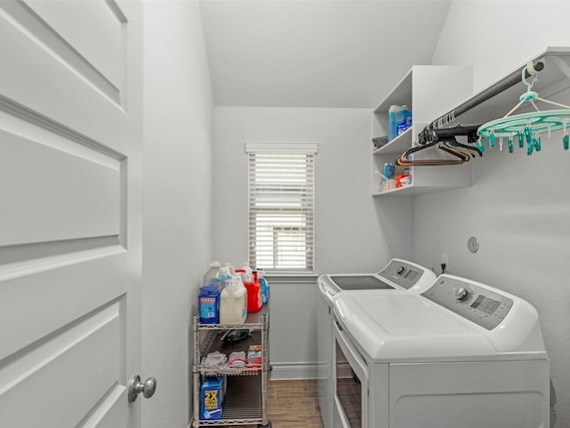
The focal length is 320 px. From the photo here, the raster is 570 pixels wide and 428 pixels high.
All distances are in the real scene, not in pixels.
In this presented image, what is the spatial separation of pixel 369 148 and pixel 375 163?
141mm

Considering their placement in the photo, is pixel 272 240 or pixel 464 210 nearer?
pixel 464 210

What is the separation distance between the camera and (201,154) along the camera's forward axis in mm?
2165

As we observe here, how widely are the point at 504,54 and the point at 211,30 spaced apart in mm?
1836

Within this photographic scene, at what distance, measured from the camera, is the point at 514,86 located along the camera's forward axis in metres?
1.22

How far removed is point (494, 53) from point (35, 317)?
7.28 feet

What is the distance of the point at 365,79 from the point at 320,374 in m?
2.23

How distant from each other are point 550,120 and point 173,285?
1.57 m

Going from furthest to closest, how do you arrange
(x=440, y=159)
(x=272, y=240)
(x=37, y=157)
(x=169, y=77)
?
(x=272, y=240), (x=440, y=159), (x=169, y=77), (x=37, y=157)

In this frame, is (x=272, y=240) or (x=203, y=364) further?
(x=272, y=240)

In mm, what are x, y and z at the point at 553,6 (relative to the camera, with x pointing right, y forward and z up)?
(1145, 1342, 883)

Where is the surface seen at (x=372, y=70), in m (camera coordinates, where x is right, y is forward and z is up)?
(0.68, 2.46, 1.12)

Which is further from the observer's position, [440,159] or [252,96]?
[252,96]

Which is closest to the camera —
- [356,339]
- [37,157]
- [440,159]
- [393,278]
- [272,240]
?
[37,157]

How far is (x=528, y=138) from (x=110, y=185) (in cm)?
123

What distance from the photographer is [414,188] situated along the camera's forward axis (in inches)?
78.7

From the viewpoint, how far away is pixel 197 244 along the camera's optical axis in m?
2.01

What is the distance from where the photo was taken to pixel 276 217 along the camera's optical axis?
269 centimetres

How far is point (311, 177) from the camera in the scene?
269 cm

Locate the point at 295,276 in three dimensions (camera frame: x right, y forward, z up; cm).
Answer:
(9, 266, -52)

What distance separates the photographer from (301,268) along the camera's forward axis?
8.77 ft

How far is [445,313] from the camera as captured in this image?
55.9 inches

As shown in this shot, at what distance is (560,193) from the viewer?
128 centimetres
